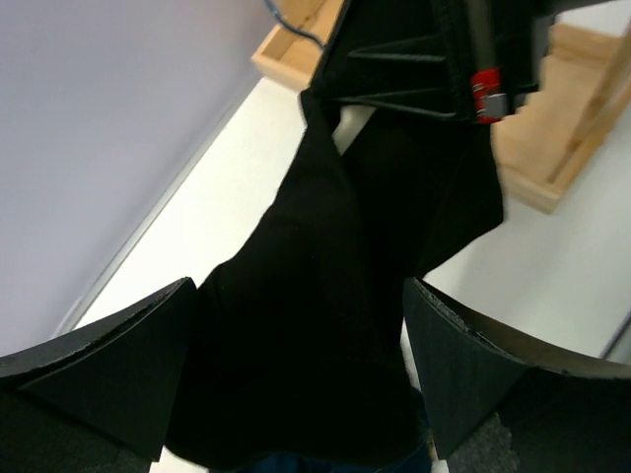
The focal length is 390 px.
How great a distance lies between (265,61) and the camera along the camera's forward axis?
702 millimetres

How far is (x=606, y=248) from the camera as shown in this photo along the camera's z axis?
48.1cm

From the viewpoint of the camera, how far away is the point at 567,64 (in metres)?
0.557

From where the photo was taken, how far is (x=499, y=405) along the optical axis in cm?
7.3

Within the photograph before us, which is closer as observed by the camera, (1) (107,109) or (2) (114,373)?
(2) (114,373)

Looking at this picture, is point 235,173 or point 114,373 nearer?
point 114,373

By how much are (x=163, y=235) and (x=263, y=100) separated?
12.71 inches

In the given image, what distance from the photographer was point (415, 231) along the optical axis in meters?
0.189

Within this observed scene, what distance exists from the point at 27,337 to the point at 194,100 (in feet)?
1.793

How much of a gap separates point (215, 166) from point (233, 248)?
178 mm

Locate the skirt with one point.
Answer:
(315, 326)

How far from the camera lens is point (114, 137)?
0.643 m

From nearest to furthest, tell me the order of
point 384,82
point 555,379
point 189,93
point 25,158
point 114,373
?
point 555,379
point 114,373
point 384,82
point 25,158
point 189,93

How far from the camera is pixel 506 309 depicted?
19.66 inches

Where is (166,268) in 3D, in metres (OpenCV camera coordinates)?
(-0.270, 0.051, 0.710)

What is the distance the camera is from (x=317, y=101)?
0.184 meters

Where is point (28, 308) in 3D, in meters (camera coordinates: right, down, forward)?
(-0.515, 0.123, 0.692)

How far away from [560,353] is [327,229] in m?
0.090
